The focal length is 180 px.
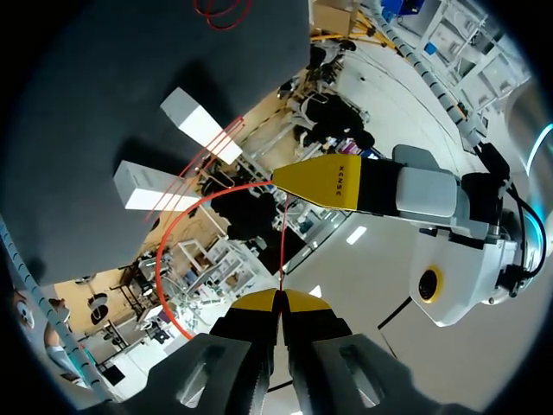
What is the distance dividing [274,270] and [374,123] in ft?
9.81

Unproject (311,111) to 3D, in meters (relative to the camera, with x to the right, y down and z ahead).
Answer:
(0.307, -1.010, 1.641)

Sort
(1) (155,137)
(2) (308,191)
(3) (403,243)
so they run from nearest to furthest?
(2) (308,191) < (1) (155,137) < (3) (403,243)

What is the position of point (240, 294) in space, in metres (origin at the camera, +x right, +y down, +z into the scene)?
(-1.151, 2.348, 4.707)

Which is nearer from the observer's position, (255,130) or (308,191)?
(308,191)

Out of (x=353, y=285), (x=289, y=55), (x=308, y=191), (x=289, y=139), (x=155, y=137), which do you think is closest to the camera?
(x=308, y=191)

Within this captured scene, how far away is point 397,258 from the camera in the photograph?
7.476 ft

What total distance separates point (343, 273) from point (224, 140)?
364.9 centimetres

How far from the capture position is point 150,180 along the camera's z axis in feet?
1.21

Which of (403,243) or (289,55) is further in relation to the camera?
(403,243)

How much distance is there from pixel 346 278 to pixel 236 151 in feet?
10.91

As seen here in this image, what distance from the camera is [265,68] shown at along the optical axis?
433 mm

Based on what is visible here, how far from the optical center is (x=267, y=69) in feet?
1.44

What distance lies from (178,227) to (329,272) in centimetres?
338.1

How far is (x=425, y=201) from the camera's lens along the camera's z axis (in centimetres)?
6.5

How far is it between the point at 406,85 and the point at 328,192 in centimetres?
259.1

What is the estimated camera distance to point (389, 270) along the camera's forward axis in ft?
7.39

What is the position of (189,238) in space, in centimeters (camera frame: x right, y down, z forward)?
(-175.4, 51.2, 315.8)

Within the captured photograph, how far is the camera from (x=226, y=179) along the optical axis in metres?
1.57

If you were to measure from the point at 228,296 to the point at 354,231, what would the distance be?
13.705 feet

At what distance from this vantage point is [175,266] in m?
3.57

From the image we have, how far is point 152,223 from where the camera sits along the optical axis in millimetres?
601
